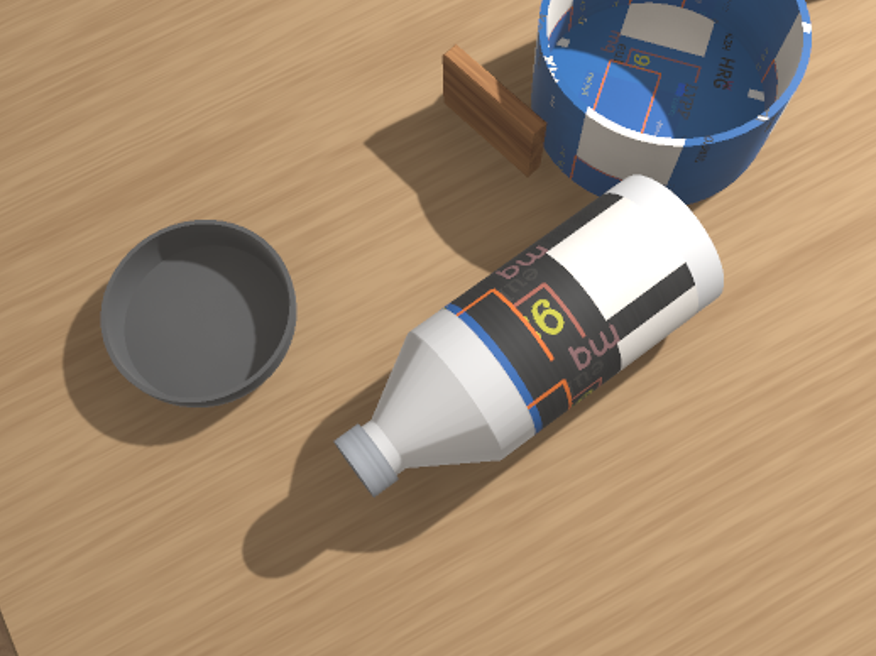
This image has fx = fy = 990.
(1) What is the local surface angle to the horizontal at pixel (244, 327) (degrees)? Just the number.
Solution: 0
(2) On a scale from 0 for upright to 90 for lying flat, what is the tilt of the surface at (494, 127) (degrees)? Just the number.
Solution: 0
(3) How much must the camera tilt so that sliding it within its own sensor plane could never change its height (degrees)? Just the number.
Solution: 19
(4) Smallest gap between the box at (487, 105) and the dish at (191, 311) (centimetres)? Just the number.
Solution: 12.3
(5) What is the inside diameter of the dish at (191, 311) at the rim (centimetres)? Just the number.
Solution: 8.8
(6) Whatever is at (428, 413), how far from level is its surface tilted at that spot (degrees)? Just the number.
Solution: 33
